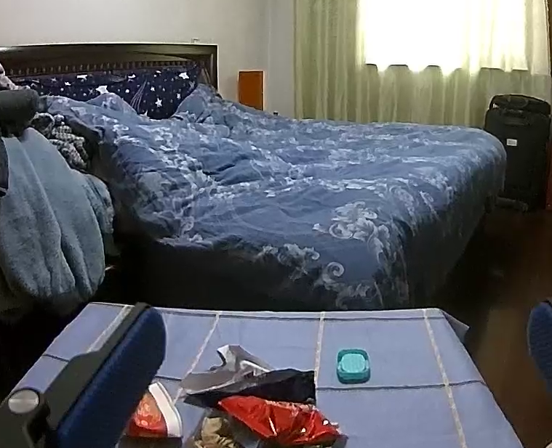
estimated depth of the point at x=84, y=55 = 2.24 m
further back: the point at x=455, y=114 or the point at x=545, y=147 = The point at x=455, y=114
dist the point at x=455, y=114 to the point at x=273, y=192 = 2.45 m
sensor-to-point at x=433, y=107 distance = 3.08 m
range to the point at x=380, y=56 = 3.19 m
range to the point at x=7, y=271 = 0.74 m
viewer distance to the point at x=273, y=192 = 1.06 m
